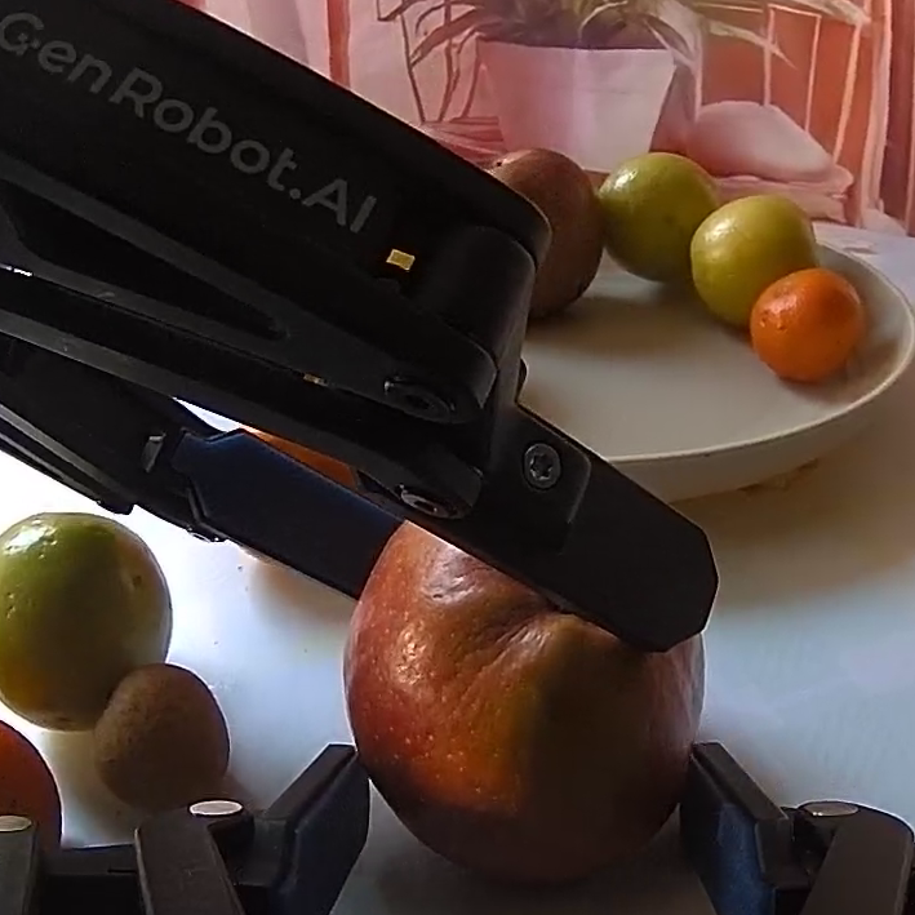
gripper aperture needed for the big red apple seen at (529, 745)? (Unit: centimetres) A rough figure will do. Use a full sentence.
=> The real-world width of the big red apple seen at (529, 745) is close to 5 cm.
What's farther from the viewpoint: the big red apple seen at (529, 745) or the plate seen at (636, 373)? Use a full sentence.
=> In terms of distance to the camera, between the big red apple seen at (529, 745) and the plate seen at (636, 373) the larger belongs to the plate.
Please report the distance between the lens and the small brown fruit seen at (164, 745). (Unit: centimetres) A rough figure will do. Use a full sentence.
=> In this image, the depth of the small brown fruit seen at (164, 745) is roughly 16 cm.
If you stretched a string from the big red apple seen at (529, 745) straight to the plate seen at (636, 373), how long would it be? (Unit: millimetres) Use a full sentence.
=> The segment joining the big red apple seen at (529, 745) and the plate seen at (636, 373) has a length of 206 mm.
